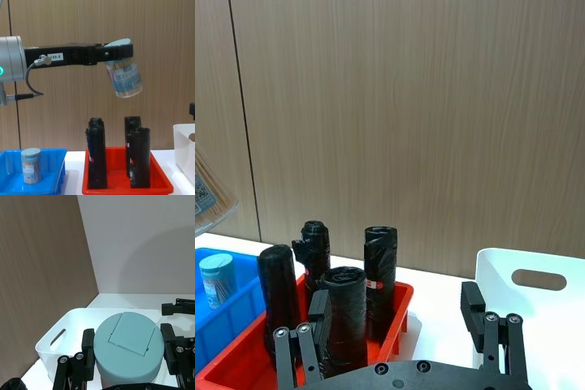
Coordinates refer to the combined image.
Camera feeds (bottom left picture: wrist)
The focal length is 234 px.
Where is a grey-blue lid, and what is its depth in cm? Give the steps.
Pixel: (126, 347)
Edge pixels: (94, 352), (163, 343)
Span in pixels = √((163 − 94)² + (352 − 343)²) = 70 px
True span ≈ 4.9 cm
Distance = focal length × true span ÷ span in pixels = 234 × 4.9 ÷ 70 = 16.4 cm
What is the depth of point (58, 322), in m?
0.64
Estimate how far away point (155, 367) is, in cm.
15.8
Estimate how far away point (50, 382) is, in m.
0.59
